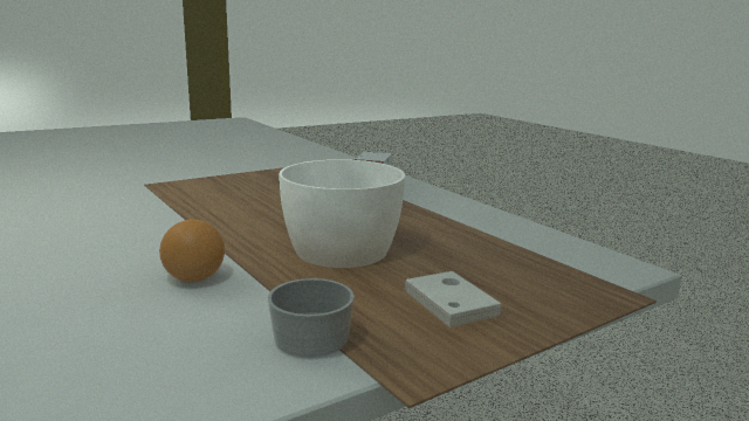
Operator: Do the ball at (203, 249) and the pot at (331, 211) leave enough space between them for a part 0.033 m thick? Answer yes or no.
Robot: yes
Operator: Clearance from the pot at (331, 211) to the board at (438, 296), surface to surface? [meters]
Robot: 0.061 m
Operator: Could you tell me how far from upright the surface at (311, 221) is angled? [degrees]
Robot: 8 degrees
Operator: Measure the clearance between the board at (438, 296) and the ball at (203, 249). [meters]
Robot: 0.167 m
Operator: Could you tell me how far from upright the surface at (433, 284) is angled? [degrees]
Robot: 90 degrees
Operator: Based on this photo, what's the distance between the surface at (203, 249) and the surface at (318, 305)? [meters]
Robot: 0.122 m
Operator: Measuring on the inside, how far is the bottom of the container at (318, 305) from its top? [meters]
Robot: 0.027 m
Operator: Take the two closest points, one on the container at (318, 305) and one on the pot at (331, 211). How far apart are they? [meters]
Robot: 0.092 m
